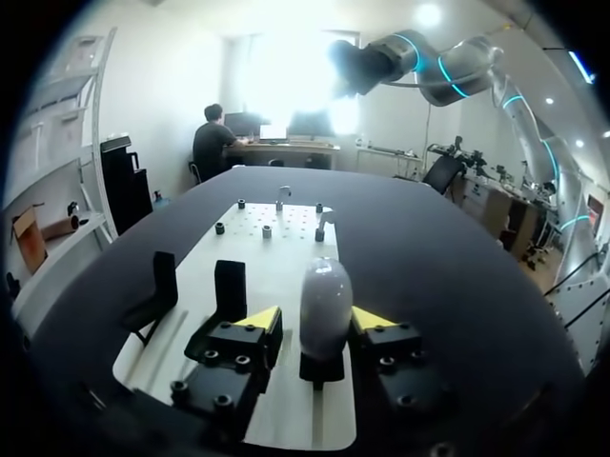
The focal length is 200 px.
far object the spot at pixel (x=396, y=163) vs the grey earbud case at (x=326, y=300) = The spot at pixel (x=396, y=163).
depth reading for the white board at (x=275, y=248) = 204 mm.
the spot at pixel (x=325, y=403) distance from lens = 78 mm.
